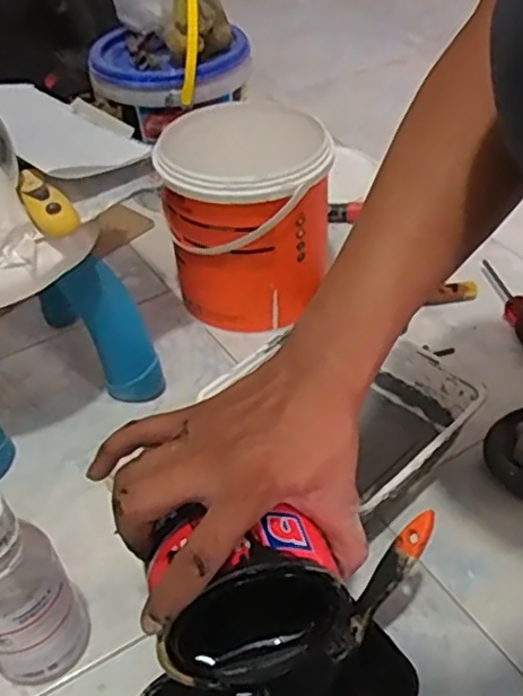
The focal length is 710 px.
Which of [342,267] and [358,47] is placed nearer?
[342,267]

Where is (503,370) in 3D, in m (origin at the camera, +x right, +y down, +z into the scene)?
(0.244, 0.024, 0.707)

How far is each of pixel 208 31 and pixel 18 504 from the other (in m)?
0.59

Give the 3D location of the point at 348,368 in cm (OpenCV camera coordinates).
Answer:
(4.9, 1.2, 39.4)

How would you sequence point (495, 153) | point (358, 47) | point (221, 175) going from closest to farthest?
point (495, 153) → point (221, 175) → point (358, 47)

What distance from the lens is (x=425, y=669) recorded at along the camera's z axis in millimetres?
509

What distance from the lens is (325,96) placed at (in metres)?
1.23

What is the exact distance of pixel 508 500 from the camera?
0.62m

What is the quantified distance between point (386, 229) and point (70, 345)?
1.604 feet

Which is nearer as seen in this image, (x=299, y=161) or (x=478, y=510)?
(x=478, y=510)

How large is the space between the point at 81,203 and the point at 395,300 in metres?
0.34

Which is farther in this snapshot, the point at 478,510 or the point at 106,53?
the point at 106,53

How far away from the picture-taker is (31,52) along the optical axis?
119.3cm

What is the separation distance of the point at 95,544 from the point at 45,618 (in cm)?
13.5

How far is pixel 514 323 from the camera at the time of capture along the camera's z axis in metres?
0.78

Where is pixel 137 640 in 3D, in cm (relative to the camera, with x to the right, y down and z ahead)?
(-9.7, 23.0, 53.9)

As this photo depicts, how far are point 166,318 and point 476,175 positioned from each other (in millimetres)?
489

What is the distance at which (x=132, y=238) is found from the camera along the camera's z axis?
96.2cm

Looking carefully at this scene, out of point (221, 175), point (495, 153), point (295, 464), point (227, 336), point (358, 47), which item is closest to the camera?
point (295, 464)

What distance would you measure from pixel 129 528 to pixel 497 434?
0.40 meters

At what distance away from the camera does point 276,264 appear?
2.510 feet

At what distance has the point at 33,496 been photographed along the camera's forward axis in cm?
65.5

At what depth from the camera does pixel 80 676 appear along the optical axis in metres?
0.52
